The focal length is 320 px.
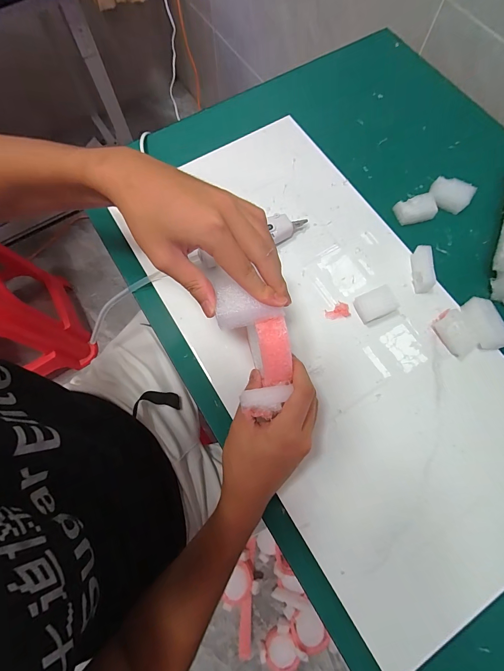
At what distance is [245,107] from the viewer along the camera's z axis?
49.2cm

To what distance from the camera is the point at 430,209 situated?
41.5 cm

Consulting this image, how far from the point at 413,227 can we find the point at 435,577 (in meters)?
0.396

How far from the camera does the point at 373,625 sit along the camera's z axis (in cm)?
28.8

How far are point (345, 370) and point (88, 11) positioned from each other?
155.1 cm

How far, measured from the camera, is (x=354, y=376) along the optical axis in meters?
0.356

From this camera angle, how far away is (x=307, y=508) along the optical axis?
0.314 m

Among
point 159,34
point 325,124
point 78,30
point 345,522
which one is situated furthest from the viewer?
point 159,34

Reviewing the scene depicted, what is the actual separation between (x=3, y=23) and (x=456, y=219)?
135.9 cm

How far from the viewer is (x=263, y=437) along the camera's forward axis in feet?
0.913

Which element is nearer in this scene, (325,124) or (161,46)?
(325,124)

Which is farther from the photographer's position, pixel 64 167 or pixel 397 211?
pixel 397 211

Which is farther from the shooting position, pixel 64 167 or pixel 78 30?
pixel 78 30

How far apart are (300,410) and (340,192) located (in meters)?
0.311

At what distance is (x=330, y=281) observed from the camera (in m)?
0.389

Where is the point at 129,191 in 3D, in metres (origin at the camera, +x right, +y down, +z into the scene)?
(-0.086, -0.102, 0.224)

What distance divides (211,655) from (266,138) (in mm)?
1266

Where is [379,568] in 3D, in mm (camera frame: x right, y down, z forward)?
(120, 221, 300)

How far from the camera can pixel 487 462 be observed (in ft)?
1.069

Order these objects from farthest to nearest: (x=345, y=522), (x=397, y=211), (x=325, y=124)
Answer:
(x=325, y=124)
(x=397, y=211)
(x=345, y=522)

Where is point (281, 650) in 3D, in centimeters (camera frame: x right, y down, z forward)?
(8.1, 87.2, 87.8)

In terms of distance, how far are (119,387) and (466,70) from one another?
772 millimetres

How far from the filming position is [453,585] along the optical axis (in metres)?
0.294
